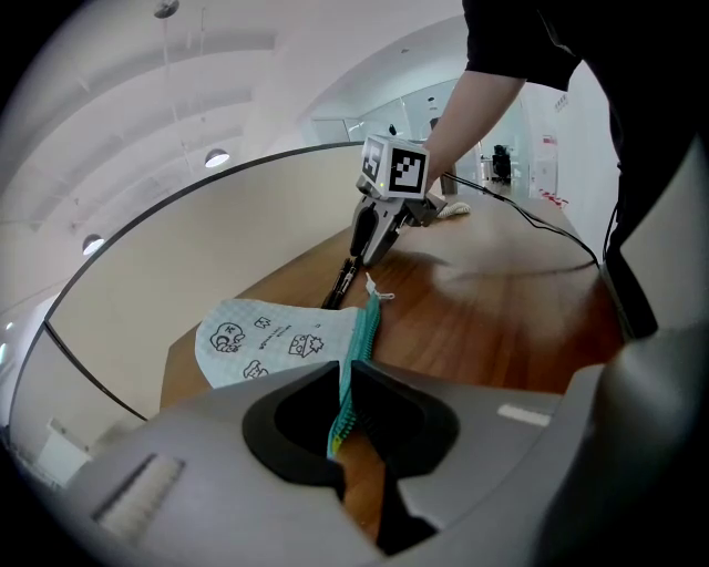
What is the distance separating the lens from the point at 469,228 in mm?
307

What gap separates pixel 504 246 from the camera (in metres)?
0.222

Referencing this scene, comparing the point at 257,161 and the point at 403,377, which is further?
the point at 257,161

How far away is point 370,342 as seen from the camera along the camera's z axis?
0.156 meters

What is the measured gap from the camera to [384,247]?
0.264 metres

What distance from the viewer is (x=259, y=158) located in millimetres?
329

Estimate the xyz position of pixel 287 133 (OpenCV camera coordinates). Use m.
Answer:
(-1.289, -2.986, 2.631)

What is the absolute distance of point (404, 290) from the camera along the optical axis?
21.5 centimetres

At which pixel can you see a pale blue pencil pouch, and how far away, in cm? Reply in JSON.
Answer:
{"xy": [270, 336], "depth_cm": 15.5}

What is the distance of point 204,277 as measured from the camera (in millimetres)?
300

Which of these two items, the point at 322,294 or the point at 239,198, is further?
the point at 239,198

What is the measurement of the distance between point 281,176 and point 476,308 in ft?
1.559

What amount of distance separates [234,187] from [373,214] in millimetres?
314

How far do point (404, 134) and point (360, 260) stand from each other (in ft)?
13.601

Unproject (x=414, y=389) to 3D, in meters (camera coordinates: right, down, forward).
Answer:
(0.028, 0.047, 0.063)

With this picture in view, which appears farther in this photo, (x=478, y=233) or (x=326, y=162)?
(x=326, y=162)

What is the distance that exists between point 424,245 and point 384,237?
0.102 metres

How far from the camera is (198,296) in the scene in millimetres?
297
